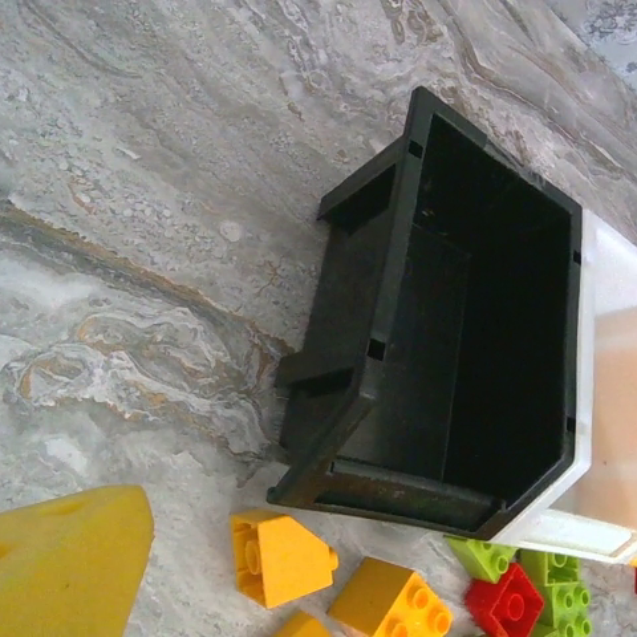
- If you guide a person facing the camera toward the black bin @ column 430, row 381 by clock directions, with 12 straight ahead, is it closer to 3 o'clock or 9 o'clock?
= 9 o'clock
- Hand placement for shoving the green brick @ column 486, row 560 away from the gripper: right or left side of it, from the camera's view?
= left
- For a person standing where the camera is and facing the same way, which hand, left or right, is farther from the black bin @ column 430, row 381?
= left
